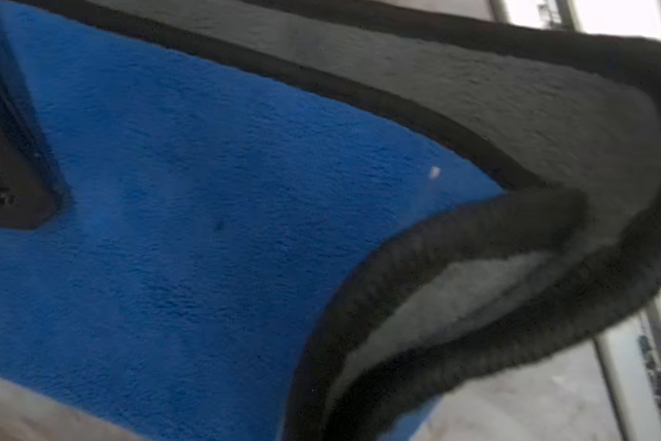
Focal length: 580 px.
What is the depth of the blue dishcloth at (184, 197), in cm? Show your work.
Actual size ≈ 13.2 cm
Opposite edges: (92, 413), (239, 69)
Size in the image = √((239 - 92)² + (413 - 69)²) = 374 px
Distance = focal length × actual size / size in the image = 580 × 13.2 / 374 = 20.5 cm
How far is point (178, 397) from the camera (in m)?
0.206
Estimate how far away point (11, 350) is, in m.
0.221
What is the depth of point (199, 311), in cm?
19.9
